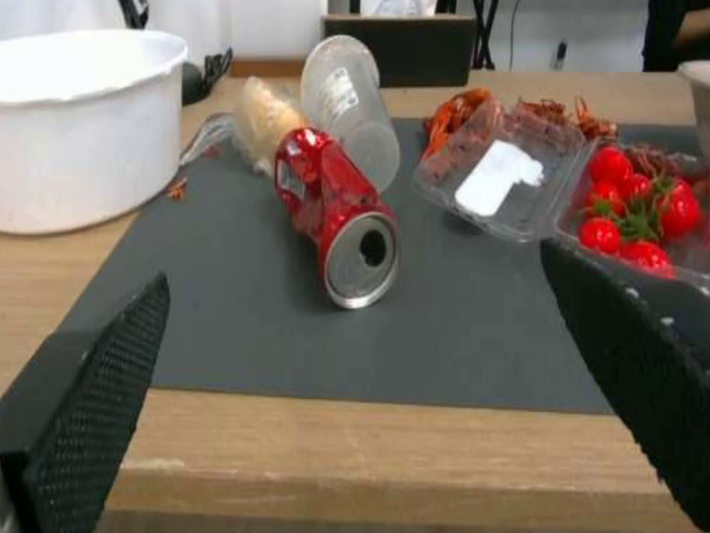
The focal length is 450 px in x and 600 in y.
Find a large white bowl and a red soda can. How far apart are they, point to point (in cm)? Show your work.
Large white bowl: pixel (54, 128), depth ≈ 32.7 cm
Red soda can: pixel (334, 207), depth ≈ 27.9 cm
Offset across the image ≈ 20.7 cm
Depth offset = 32.7 - 27.9 = 4.8 cm
Straight-line distance = sqrt(offset across the image^2 + depth offset^2) = sqrt(20.7^2 + 4.8^2) = 21.2 cm
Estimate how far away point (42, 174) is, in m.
0.342
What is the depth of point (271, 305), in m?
0.298
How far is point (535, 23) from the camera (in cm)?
264.9
